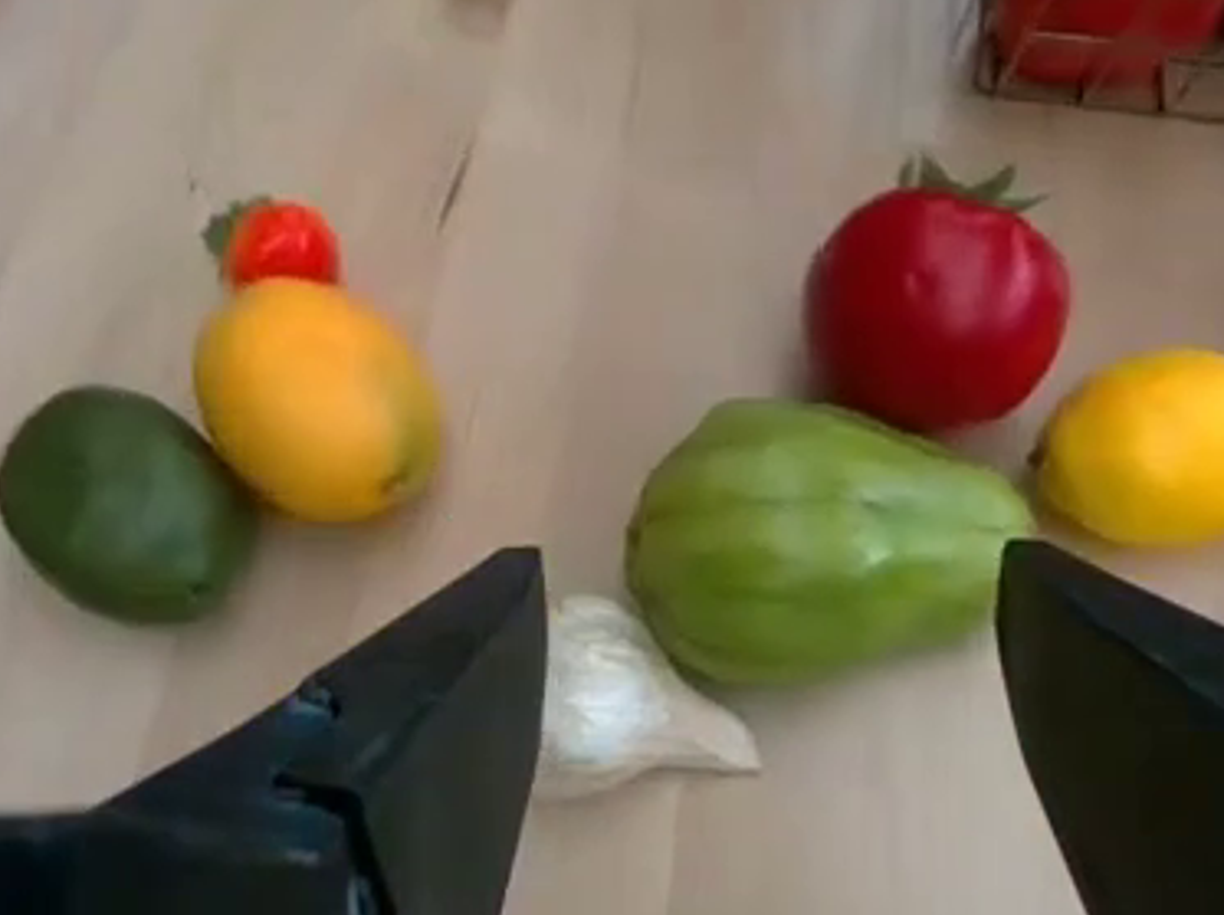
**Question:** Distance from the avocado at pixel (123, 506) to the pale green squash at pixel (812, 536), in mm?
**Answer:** I get 167 mm.

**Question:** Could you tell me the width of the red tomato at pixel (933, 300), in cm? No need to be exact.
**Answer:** I'd say 7 cm.

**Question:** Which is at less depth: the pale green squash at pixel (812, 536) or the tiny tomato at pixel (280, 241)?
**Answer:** The pale green squash is closer.

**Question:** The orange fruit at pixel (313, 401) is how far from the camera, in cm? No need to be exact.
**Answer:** 26 cm from the camera.

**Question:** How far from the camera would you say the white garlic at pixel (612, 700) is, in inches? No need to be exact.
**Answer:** Close to 10 in.

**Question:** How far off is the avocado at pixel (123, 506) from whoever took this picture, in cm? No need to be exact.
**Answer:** 26 cm from the camera.

